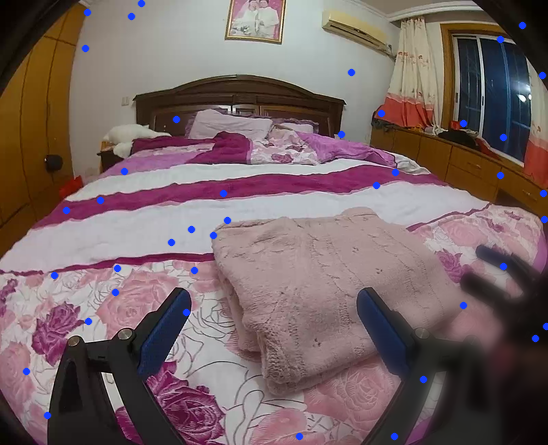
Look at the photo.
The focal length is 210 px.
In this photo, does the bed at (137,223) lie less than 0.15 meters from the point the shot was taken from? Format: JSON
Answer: {"result": false}
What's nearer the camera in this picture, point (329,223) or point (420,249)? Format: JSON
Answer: {"result": "point (420,249)"}
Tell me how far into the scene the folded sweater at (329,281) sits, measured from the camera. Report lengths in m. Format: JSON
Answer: {"result_m": 0.166}
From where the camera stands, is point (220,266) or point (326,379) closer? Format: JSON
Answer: {"result": "point (326,379)"}
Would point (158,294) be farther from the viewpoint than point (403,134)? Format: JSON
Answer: {"result": false}
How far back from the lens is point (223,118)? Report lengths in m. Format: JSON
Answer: {"result_m": 1.575}
